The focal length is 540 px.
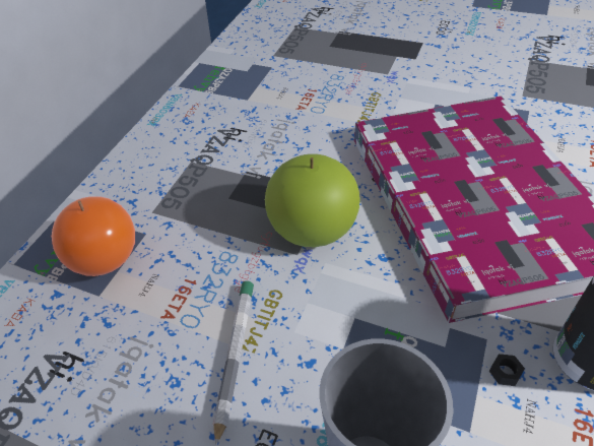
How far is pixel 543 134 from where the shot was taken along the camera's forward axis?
601mm

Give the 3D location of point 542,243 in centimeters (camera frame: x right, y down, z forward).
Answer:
(20.1, 1.7, 46.5)

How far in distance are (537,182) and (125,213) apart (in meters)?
0.373

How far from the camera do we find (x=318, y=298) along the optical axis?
1.513ft

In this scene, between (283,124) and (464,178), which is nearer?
(464,178)

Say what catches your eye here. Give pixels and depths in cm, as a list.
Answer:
- cup [384, 403]: 34.7 cm
- nut [512, 365]: 41.3 cm
- pencil [233, 361]: 41.1 cm

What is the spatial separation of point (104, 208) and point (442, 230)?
0.289 meters

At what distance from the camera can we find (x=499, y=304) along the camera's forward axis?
44.4 cm

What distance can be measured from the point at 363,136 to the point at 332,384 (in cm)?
32.0

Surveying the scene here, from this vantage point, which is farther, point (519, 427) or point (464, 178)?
point (464, 178)

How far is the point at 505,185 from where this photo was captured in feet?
1.683

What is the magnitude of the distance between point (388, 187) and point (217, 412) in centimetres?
25.9

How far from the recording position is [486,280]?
0.440 meters

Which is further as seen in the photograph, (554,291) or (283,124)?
(283,124)

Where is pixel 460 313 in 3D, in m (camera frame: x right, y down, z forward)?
(0.128, 0.071, 0.440)

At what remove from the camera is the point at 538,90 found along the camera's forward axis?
655 millimetres

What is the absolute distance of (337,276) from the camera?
0.476 m

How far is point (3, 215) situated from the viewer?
0.734 metres
